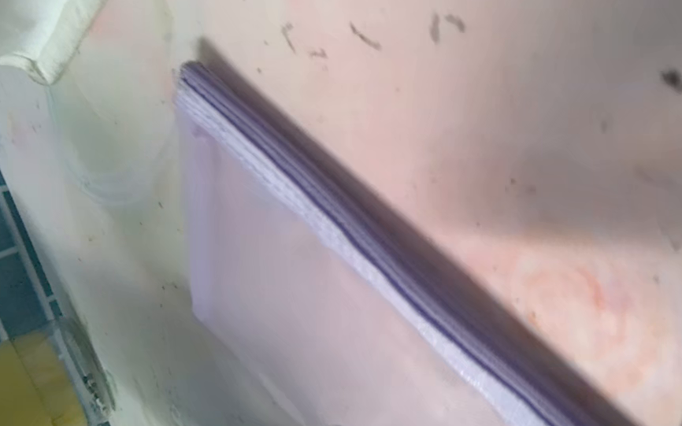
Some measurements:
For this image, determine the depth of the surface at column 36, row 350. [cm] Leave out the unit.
60.5
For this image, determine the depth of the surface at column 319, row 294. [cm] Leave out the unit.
17.8
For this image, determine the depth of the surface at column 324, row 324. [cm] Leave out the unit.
18.4
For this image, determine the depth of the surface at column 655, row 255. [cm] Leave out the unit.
7.7
